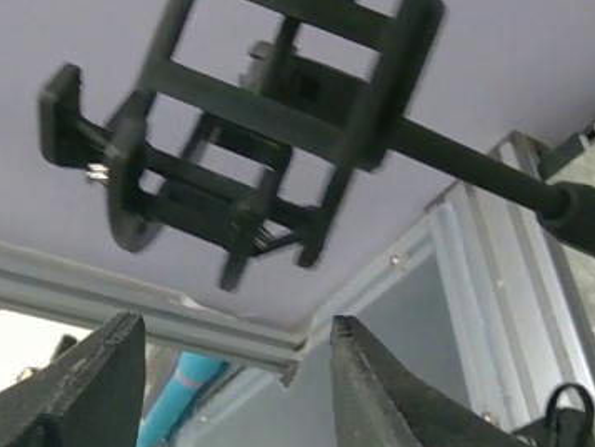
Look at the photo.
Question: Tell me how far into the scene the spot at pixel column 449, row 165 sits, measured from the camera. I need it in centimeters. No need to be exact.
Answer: roughly 25 centimeters

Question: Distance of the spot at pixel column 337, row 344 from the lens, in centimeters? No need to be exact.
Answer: roughly 13 centimeters

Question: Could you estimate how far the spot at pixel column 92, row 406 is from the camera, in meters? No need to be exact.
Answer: roughly 0.10 meters

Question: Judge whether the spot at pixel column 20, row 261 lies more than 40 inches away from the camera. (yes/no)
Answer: no

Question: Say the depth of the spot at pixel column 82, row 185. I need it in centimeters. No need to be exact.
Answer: roughly 54 centimeters

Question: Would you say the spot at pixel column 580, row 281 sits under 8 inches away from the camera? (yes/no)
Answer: no

